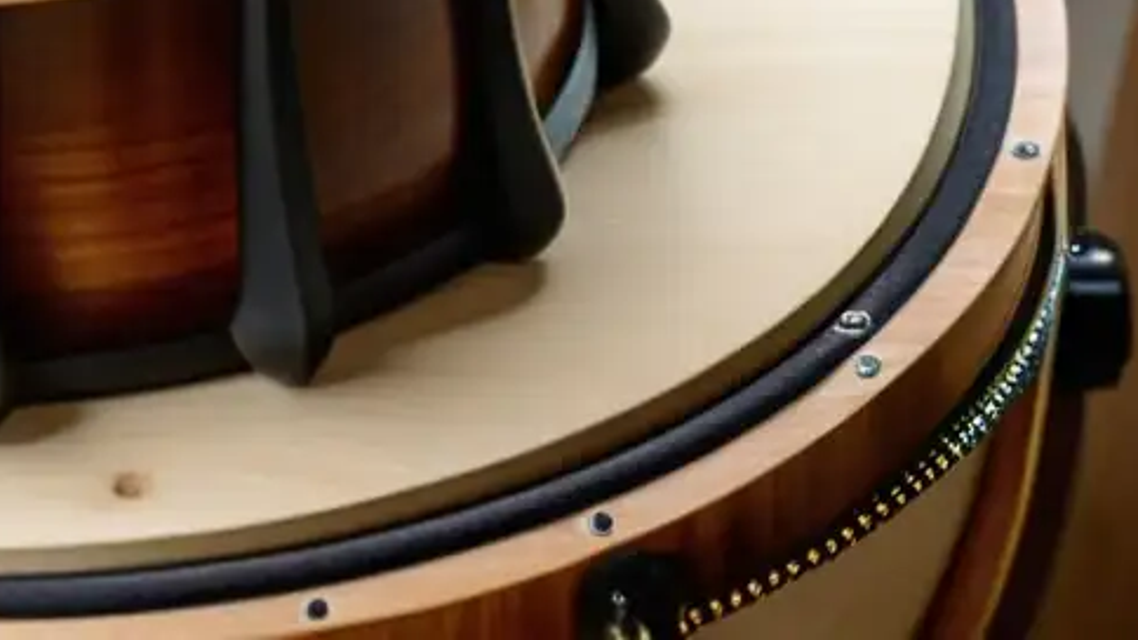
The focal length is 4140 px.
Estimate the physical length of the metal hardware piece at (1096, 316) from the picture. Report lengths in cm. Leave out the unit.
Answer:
5
